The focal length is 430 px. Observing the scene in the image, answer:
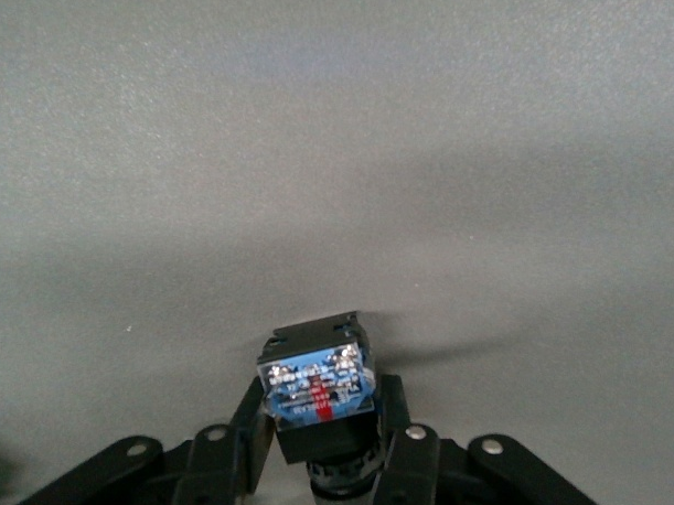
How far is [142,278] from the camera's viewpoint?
158 millimetres

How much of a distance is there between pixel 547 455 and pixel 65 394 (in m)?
0.196

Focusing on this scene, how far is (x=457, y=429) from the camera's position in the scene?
16.8cm

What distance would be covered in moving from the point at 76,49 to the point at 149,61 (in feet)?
0.078

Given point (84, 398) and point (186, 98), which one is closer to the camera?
point (186, 98)

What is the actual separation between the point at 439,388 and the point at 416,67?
11.7 centimetres

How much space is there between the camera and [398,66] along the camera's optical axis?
5.44 inches

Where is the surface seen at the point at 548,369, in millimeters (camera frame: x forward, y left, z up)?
(161, -81, -45)

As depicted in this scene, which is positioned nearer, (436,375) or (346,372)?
(346,372)

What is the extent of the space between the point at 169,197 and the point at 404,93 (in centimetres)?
8.8

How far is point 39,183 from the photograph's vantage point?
15.1cm

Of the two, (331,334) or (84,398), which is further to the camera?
(84,398)

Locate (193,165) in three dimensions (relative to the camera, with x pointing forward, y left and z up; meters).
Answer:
(0.148, 0.049, 0.030)

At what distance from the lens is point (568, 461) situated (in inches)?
6.70

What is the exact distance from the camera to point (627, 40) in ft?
0.439

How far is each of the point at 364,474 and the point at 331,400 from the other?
0.097 feet

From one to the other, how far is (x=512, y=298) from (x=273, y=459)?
115 millimetres

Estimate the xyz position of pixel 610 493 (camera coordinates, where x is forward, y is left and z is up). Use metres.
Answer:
(0.173, -0.114, -0.101)

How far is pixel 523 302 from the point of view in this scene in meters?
0.155

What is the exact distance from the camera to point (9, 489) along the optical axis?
182mm

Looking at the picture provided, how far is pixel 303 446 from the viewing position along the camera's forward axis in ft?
0.449
